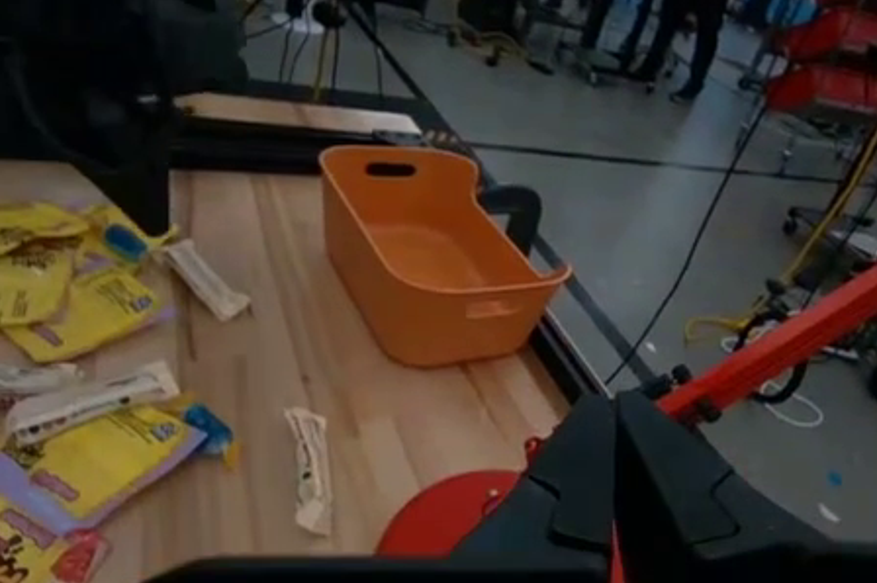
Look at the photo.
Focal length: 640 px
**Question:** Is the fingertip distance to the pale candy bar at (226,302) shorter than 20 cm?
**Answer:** No.

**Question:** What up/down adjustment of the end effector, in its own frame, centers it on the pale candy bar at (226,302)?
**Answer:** 9.4 cm down.

